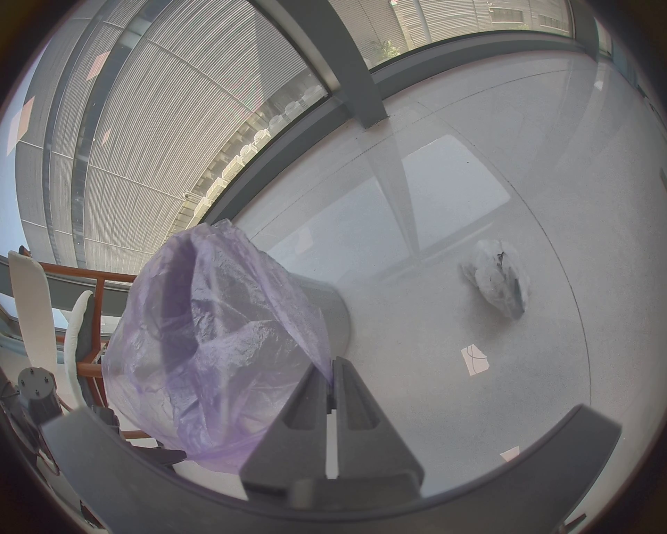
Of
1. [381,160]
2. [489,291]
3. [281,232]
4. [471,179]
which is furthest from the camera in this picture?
[281,232]

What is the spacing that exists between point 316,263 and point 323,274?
1.17 inches

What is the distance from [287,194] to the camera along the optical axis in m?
0.43

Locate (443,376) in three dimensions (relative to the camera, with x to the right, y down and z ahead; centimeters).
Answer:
(16.0, 15.7, 20.9)

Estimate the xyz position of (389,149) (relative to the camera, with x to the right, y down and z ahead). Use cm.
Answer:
(11.4, -23.6, 31.1)

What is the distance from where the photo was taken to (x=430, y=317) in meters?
0.24

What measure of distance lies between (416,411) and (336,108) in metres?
0.62

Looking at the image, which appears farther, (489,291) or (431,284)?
(431,284)

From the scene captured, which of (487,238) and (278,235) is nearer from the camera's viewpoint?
(487,238)

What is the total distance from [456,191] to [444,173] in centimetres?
4.1

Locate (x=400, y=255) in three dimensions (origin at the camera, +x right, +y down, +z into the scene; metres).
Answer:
(0.107, -0.019, 0.276)

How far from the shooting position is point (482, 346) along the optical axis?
191 millimetres

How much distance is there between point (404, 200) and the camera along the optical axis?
284 mm

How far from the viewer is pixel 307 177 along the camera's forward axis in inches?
16.06

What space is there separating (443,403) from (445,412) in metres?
0.02

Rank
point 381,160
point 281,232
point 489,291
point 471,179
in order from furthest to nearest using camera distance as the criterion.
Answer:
point 281,232
point 381,160
point 471,179
point 489,291

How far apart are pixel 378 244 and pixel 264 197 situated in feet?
1.22

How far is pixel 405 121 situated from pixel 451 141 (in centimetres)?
11.2

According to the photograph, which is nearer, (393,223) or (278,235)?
(393,223)

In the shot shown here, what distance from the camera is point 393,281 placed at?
275mm

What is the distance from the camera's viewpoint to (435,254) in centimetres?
24.8

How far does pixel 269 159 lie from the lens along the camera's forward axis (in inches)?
16.77

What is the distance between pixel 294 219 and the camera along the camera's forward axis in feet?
1.33
